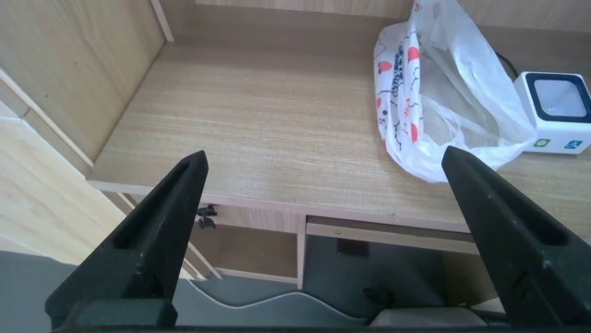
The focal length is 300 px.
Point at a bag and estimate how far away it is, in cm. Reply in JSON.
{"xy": [434, 102], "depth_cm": 49.2}
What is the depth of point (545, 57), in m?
0.597
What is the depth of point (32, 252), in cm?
94.2
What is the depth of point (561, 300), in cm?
6.8
